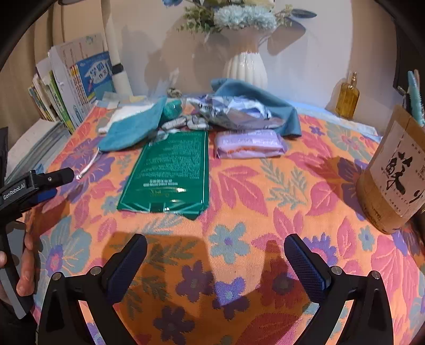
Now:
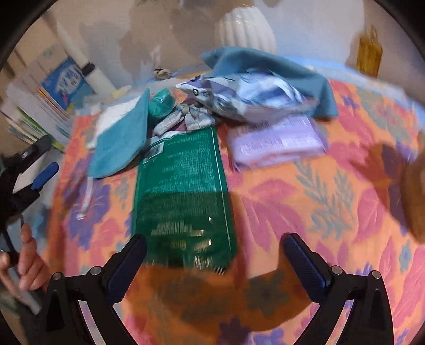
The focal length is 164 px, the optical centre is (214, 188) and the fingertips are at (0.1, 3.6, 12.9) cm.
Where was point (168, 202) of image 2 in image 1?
[163, 167]
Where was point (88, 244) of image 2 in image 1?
[77, 197]
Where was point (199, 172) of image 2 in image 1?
[191, 153]
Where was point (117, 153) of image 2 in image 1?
[127, 136]
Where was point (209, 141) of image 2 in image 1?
[202, 138]
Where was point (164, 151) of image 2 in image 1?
[167, 139]
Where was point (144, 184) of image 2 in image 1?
[146, 157]
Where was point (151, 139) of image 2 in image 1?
[158, 131]
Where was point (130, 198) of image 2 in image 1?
[129, 167]
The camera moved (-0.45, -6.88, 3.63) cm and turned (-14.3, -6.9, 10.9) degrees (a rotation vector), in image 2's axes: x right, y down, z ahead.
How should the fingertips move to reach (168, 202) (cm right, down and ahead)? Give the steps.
Same point in image 1: (163, 167)
Lens distortion: small
Corrected for the turn = (163, 167) rotated by (14.3, 6.9, -10.9) degrees = (175, 133)
Shift in y = 133 - 202 = -69 px
Pixels from centre = 133 - 188 = -55 px
Depth = (focal length × move down - pixels from centre × move ahead) / shift = (164 × (-6.88) - (-55) × 3.63) / (-69) = (-1128.32 - (-199.65)) / (-69) = -928.67 / (-69) = 13.5 cm
Right of the camera = (x - centre x) × depth / focal length = (168 - 214) × 13.5 / 164 = -3.8 cm
Down from the camera = (y - centre y) × depth / focal length = (202 - 188) × 13.5 / 164 = 1.2 cm
Offset = (right, down, depth) - fingertips = (-3.8, 1.2, 13.5) - (0.1, 3.6, 12.9) = (-3.9, -2.4, 0.6) cm
If I closed now, would that point be between the fingertips? no
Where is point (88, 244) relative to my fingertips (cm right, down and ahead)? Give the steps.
Same point in image 1: (77, 197)
Lens distortion: too large to triangulate
Depth ≈ 15.4 cm
Right of the camera ≈ -16.1 cm
Down from the camera ≈ 7.1 cm
Offset = (right, down, depth) - fingertips = (-16.1, 7.1, 15.4) - (0.1, 3.6, 12.9) = (-16.2, 3.5, 2.5) cm
If I closed now, would that point be between the fingertips? no
